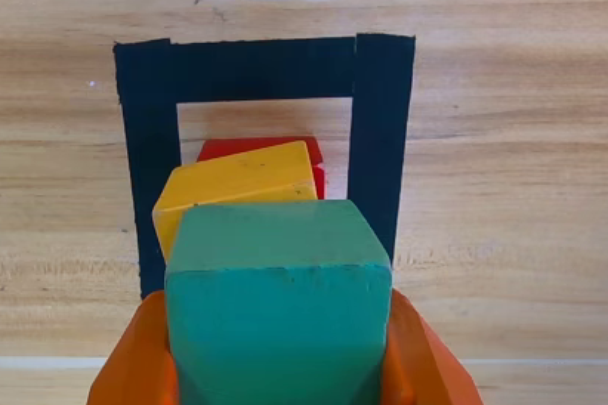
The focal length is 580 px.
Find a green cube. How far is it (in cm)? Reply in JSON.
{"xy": [274, 324], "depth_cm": 11.0}
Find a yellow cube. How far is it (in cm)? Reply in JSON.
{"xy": [228, 184], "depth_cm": 16.1}
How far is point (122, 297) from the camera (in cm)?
24.5
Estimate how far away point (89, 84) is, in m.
0.207
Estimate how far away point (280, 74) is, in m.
0.202
